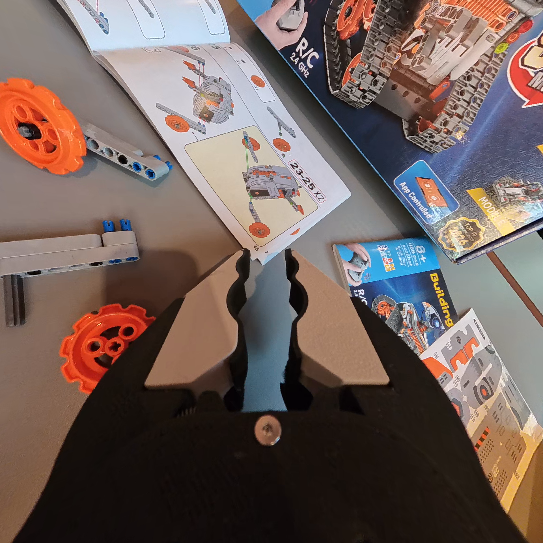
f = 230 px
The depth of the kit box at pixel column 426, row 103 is 174 millimetres.
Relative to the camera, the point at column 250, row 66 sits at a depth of 206 millimetres.
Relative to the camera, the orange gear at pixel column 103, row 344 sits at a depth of 103 millimetres.
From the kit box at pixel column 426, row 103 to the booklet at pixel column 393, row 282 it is 141 millimetres.
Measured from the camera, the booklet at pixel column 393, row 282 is 200 millimetres away.
